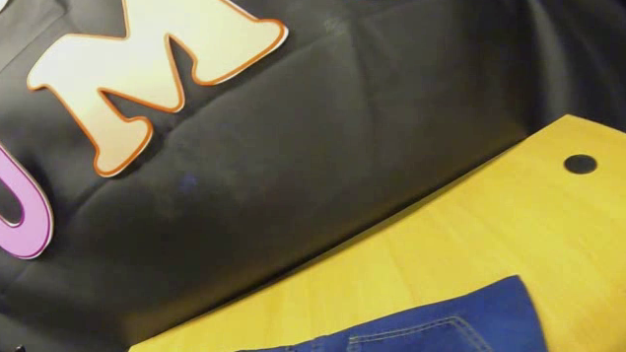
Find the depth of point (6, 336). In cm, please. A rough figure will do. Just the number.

42

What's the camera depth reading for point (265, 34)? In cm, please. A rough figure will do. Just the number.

41

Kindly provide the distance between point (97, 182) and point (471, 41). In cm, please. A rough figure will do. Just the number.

66

